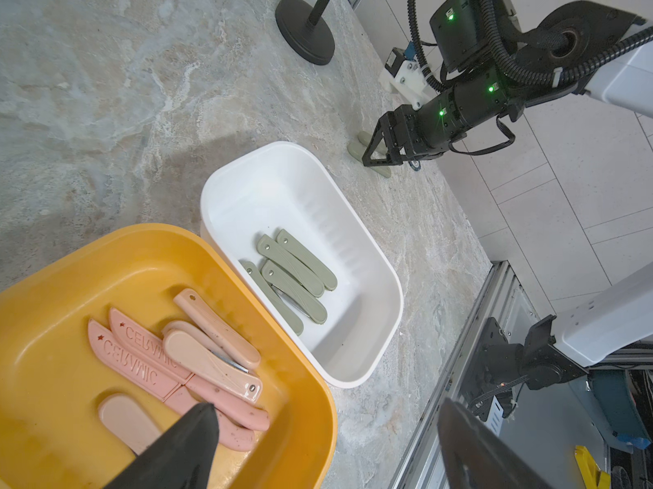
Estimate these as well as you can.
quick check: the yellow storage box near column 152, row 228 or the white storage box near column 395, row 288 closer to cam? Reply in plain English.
The yellow storage box is closer to the camera.
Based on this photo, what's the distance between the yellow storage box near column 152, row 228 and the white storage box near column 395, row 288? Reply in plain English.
My estimate is 10.3in.
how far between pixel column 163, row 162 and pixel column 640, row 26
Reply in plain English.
Just about 17.5in.
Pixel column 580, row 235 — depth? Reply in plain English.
I'd say 22.3in.
